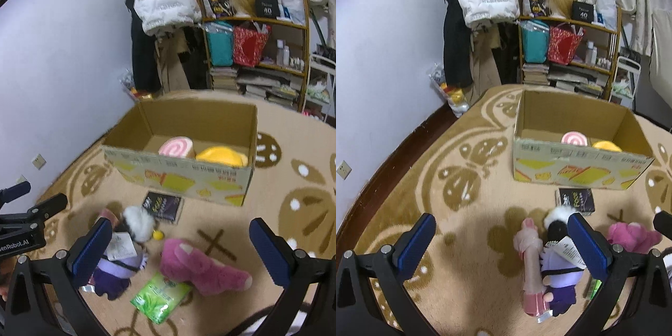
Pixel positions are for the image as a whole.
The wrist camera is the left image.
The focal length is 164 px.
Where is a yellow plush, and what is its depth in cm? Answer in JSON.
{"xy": [221, 154], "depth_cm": 27.5}
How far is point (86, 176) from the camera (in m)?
0.390
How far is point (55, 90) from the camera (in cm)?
74.3
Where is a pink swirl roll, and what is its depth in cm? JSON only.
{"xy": [176, 149], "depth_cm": 29.3}
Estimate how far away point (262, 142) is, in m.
0.339
